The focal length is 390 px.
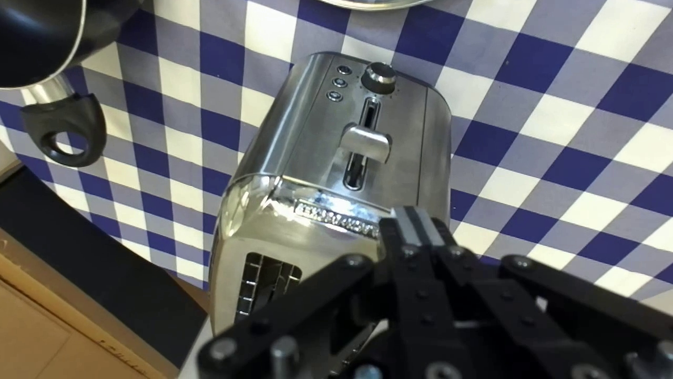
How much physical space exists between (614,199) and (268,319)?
1.336 feet

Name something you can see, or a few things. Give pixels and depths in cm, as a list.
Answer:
- toaster lever (367,142): 22.2 cm

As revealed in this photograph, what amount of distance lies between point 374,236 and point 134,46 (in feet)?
1.087

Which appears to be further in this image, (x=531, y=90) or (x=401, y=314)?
(x=531, y=90)

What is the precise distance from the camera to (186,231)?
56.3 cm

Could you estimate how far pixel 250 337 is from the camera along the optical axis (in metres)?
0.088

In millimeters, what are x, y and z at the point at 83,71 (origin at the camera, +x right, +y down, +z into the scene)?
(-275, -129, 419)

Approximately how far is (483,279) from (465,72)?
267mm

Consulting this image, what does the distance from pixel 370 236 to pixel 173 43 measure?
0.297 m

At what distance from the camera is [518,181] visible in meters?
0.389

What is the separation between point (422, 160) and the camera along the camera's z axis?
262 millimetres

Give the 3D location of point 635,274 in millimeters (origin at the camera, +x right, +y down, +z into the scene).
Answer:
(334, 94, 431)

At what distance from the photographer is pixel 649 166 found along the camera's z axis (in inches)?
13.82

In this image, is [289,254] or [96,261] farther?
[96,261]

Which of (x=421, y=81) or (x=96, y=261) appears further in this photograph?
(x=96, y=261)

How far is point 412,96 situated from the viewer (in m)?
0.306

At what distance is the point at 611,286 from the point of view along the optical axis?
44.9 centimetres

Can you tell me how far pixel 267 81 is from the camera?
15.02 inches
